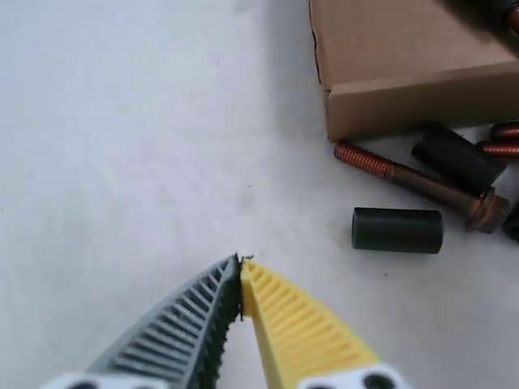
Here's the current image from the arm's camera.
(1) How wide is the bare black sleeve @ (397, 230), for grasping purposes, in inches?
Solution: 0.7in, roughly.
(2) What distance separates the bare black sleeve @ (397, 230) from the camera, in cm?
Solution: 15.1cm, roughly.
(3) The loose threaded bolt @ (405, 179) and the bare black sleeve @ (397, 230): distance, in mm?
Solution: Looks like 27mm.
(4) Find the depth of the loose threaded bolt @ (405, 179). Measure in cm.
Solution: 16.5cm.
